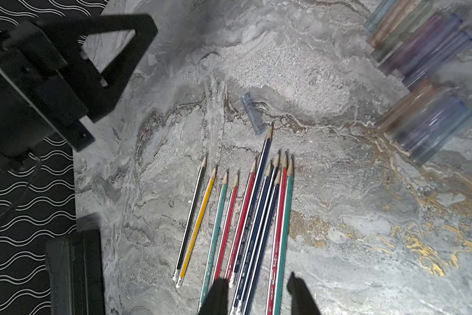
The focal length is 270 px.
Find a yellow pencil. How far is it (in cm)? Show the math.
Pixel: (212, 178)
Opposite edges: (177, 287), (215, 166)
Span in the image = sqrt((215 - 177)**2 + (287 - 166)**2) = 127 px
Physical span ~ 17.8 cm
Depth = focal length * physical span / span in the image = 270 * 17.8 / 127 = 37.8 cm
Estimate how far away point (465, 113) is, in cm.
18.0
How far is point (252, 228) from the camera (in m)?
0.297
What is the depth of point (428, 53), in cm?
19.5
